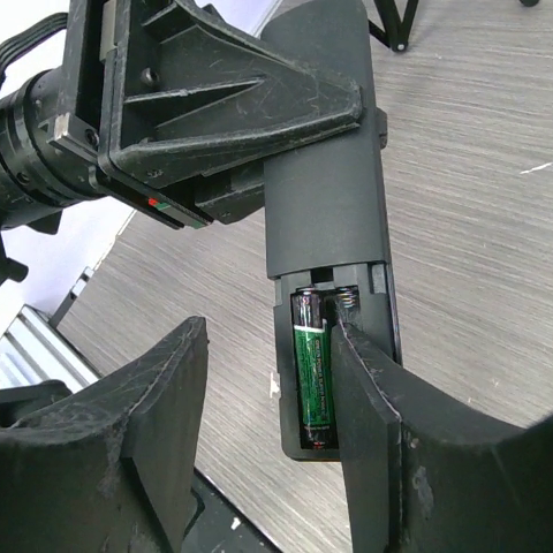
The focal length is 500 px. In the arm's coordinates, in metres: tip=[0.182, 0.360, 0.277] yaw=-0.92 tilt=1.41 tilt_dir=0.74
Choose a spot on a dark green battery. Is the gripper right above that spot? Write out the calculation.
Dark green battery: at (313, 369)
Going straight down, the gripper lands at: (453, 460)
Offset right in the image ≈ 0.015 m, after correcting for the viewing angle (in raw pixels, the point is left of the landing spot)
Offset up in the image ≈ -0.012 m, after correcting for the viewing angle (in raw pixels, the point is above the landing spot)
Image right, in the arm's axes = (cos(yaw), sin(yaw)) = (cos(-0.92), sin(-0.92)) = (0.606, -0.796)
Image up, in the arm's axes = (-sin(yaw), cos(yaw)) = (0.796, 0.606)
Move = offset right * image right + offset up * image up = 0.015 * (0.606, -0.796) + (-0.012) * (0.796, 0.606) = (0.000, -0.019) m
Goal = tip + move = (0.182, 0.360) + (0.000, -0.019) = (0.182, 0.341) m
Distance to move = sqrt(0.000^2 + (-0.019)^2) = 0.019 m
Lined up (within 0.02 m)? 0.019 < 0.02, so yes
